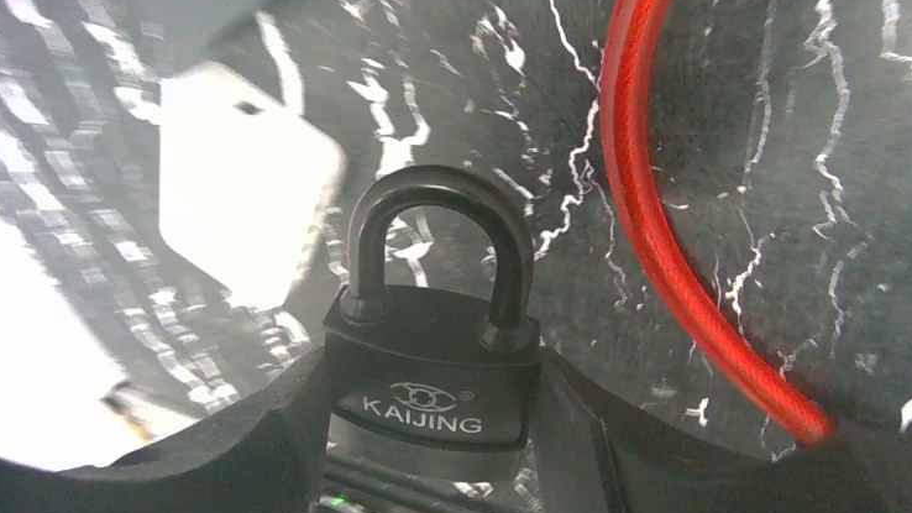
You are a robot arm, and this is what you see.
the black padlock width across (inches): 2.1
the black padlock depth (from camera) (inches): 5.1
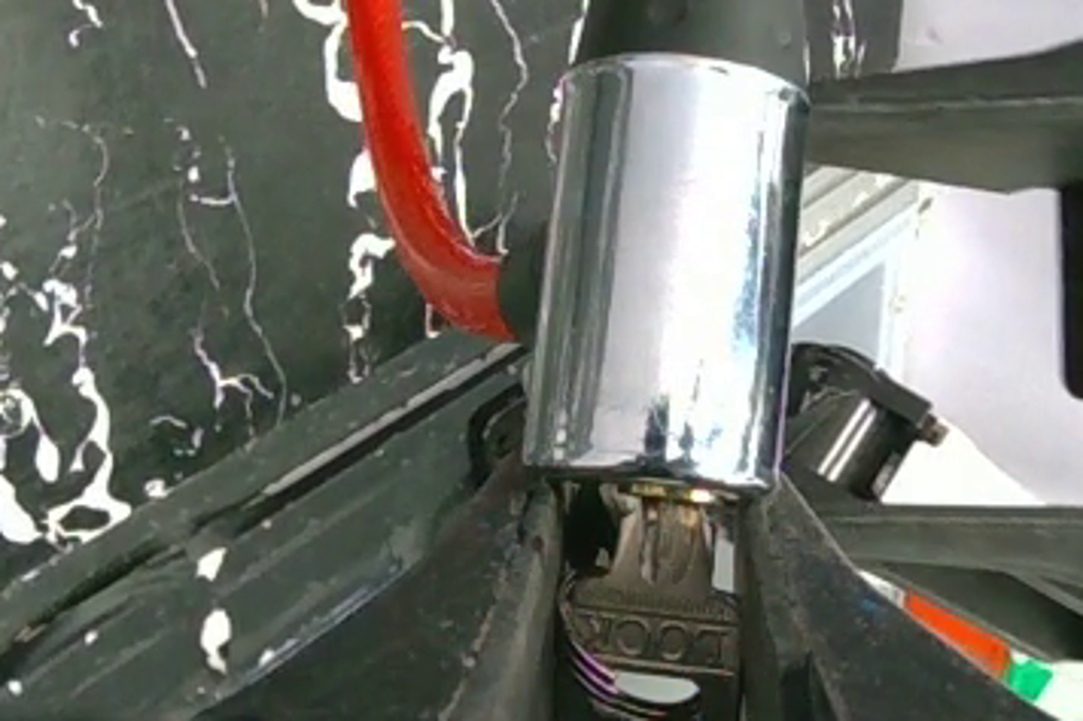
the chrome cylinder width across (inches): 0.9
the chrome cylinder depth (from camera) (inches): 4.6
